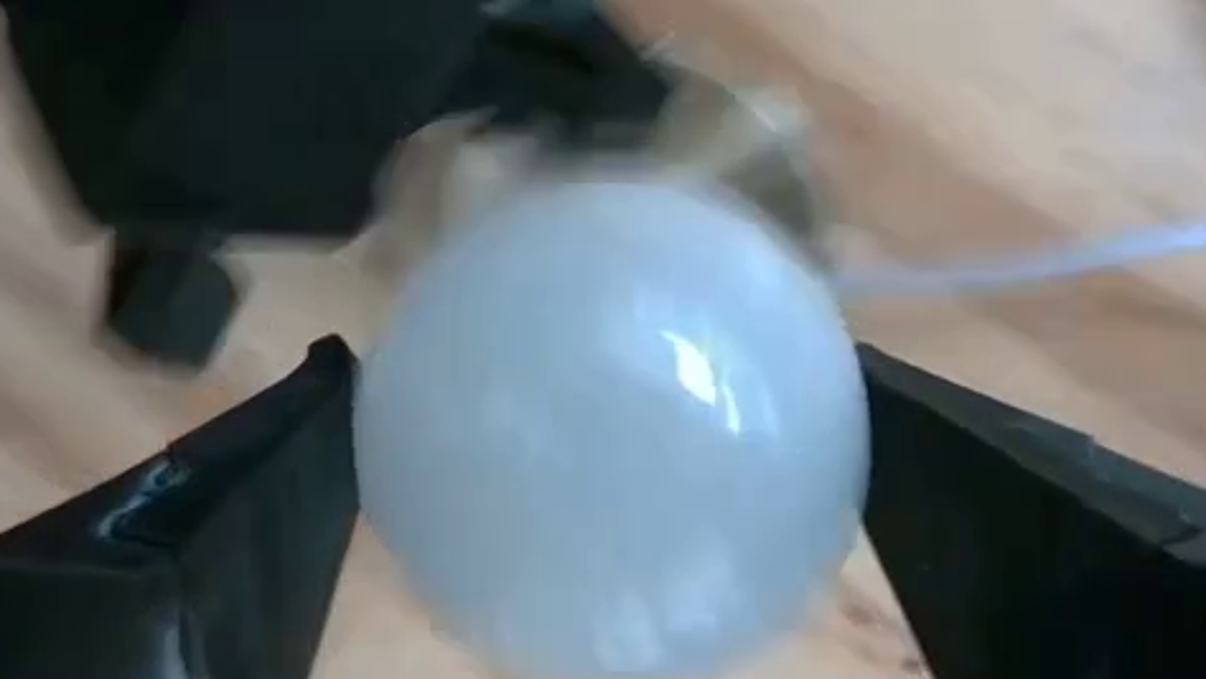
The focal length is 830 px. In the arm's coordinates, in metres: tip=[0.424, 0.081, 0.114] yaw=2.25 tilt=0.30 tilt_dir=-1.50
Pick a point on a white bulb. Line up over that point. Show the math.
White bulb: at (609, 413)
Where the gripper would land: (602, 380)
Offset right in the image: about 0.005 m
Offset up in the image: about 0.006 m (measured in the arm's xy plane; from this camera angle, the point appears below the landing spot)
Image right, in the arm's axes = (cos(yaw), sin(yaw)) = (cos(2.25), sin(2.25)) = (-0.628, 0.778)
Image up, in the arm's axes = (-sin(yaw), cos(yaw)) = (-0.778, -0.628)
Move = offset right * image right + offset up * image up = 0.005 * (-0.628, 0.778) + 0.006 * (-0.778, -0.628) = (-0.008, 0.000) m
Goal = tip + move = (0.424, 0.081) + (-0.008, 0.000) = (0.416, 0.081) m
Distance to move = sqrt((-0.008)^2 + 0.000^2) = 0.008 m
Lined up before moving (within 0.02 m)? 0.008 < 0.02, so yes
